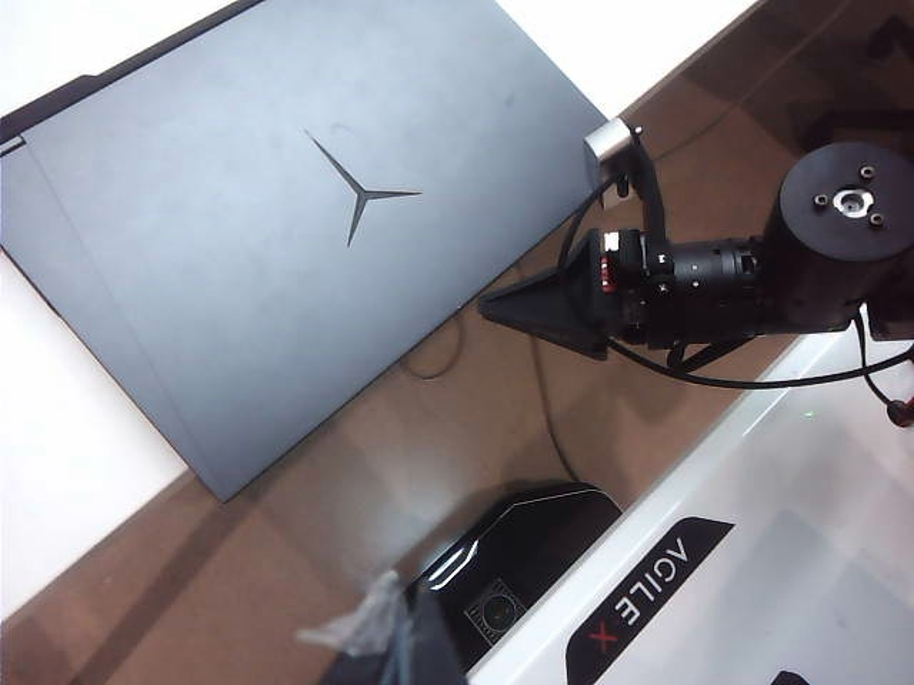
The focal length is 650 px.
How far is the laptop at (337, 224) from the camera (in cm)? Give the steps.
Actual size ≈ 24.9 cm
Edge pixels: (186, 42), (427, 332)
Size in the image = √((427 - 186)² + (332 - 42)²) = 377 px
Distance from the camera = focal length × actual size / size in the image = 650 × 24.9 / 377 = 42.9 cm
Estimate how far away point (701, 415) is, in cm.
128.4
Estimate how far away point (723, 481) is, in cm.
43.1
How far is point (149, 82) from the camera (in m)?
0.413
